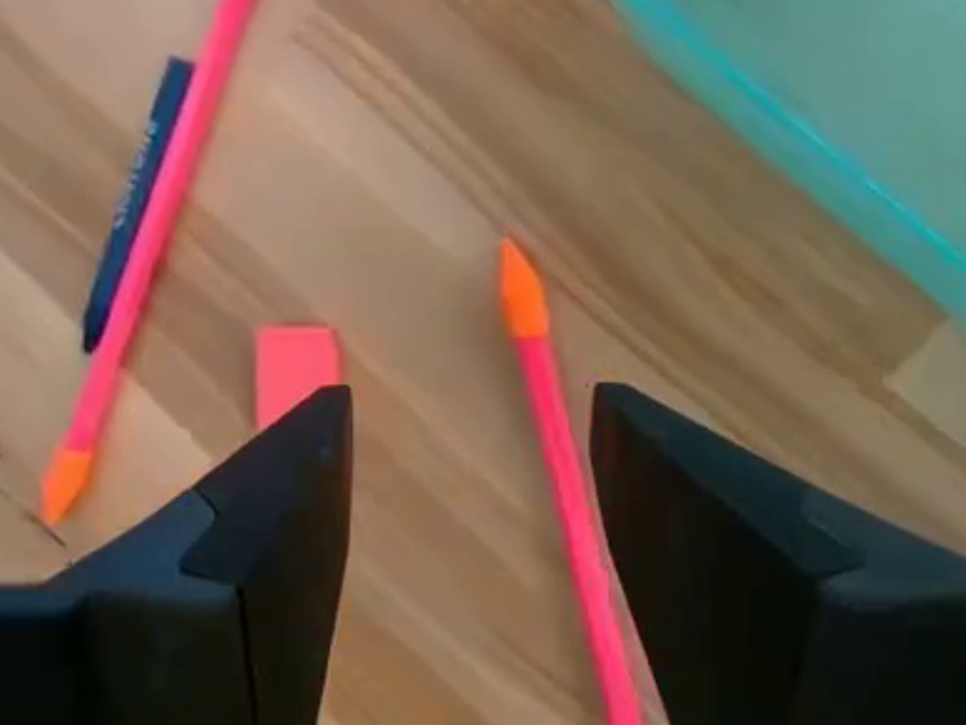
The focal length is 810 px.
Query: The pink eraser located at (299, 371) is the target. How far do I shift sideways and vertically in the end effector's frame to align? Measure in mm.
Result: left by 39; down by 46
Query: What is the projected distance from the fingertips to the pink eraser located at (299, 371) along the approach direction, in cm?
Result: 10.4
